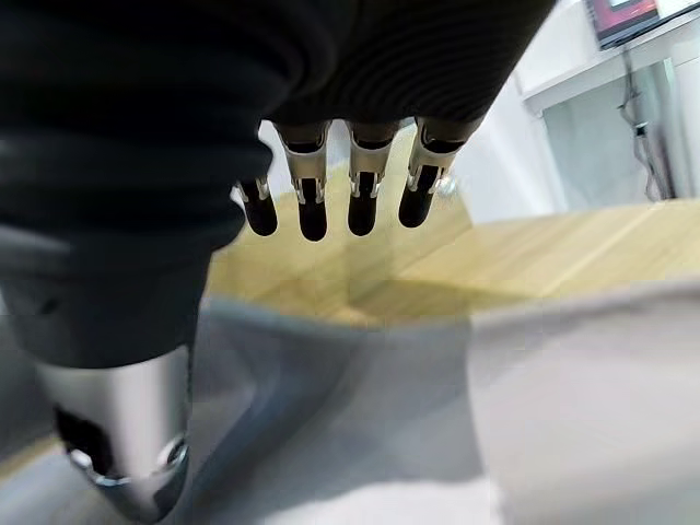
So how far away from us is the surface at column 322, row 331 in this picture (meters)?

0.132 meters

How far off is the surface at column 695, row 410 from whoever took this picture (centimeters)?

8.5 centimeters

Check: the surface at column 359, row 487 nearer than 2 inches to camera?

No

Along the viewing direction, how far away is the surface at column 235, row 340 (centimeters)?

13.2 centimeters

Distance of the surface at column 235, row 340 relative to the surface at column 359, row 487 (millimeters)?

68 millimeters

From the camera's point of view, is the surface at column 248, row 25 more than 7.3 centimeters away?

No

